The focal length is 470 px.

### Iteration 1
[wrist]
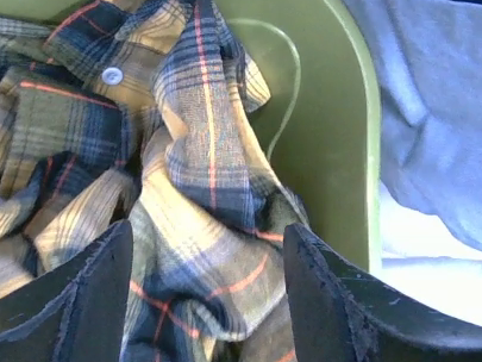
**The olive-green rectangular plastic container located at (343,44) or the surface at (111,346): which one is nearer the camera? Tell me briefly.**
The surface at (111,346) is the nearer one.

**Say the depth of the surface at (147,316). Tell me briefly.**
Roughly 235 mm from the viewpoint.


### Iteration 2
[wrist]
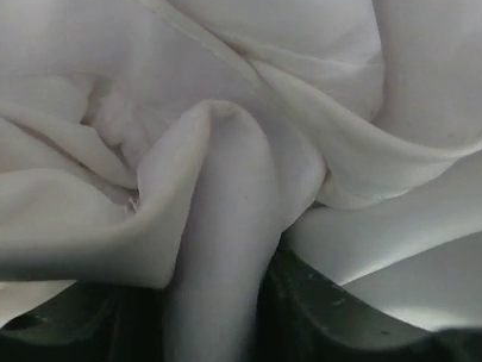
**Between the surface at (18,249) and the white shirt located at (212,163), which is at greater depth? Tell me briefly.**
Probably the white shirt located at (212,163).

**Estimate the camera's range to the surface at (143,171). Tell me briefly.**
113 mm.

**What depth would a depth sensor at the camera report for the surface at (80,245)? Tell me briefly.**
I'd say 89 mm.

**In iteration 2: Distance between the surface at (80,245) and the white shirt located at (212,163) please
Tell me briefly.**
roughly 35 mm

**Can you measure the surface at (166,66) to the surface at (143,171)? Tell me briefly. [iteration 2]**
Straight line: 28 mm.

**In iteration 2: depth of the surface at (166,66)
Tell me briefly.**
Somewhere near 117 mm.

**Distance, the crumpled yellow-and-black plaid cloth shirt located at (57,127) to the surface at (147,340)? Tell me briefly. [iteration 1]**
117 mm or so.

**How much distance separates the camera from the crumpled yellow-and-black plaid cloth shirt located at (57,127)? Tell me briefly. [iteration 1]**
229 mm from the camera.

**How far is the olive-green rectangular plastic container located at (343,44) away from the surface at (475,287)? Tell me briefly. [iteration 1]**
It comes to 148 mm.

